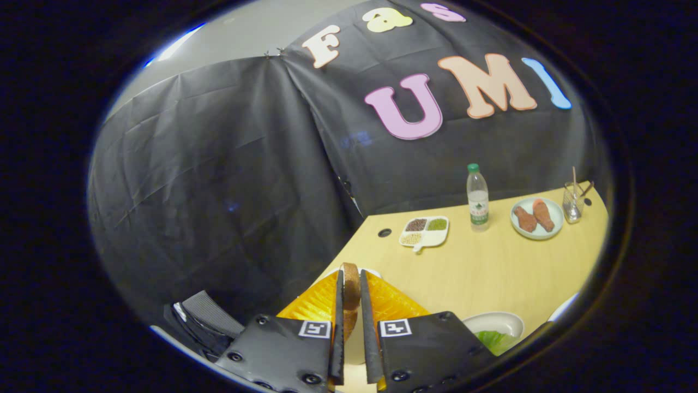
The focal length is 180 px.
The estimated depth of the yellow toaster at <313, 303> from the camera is 9.1 cm.
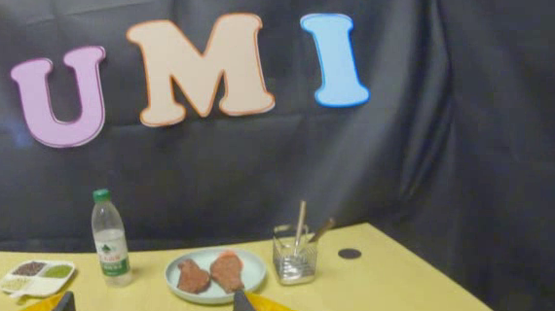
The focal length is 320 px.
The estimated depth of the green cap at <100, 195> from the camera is 51.5 cm.
